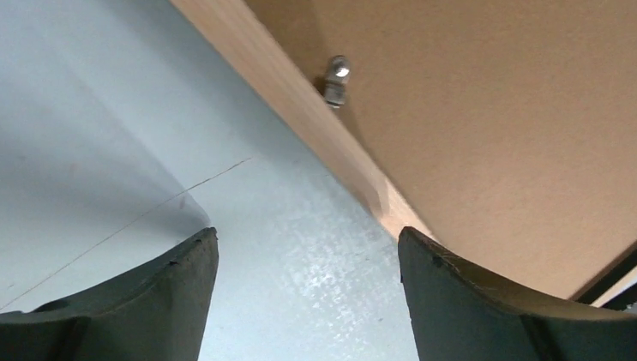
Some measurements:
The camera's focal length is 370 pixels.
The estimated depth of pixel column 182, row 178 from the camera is 13.6 cm.
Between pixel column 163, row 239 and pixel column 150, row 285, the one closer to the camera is pixel column 150, row 285.
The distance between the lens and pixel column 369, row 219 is 18.3 cm.
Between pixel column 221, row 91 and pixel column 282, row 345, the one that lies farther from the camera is pixel column 282, row 345.
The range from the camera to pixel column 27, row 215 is 12.1 cm.
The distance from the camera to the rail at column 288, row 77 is 12.8 cm.
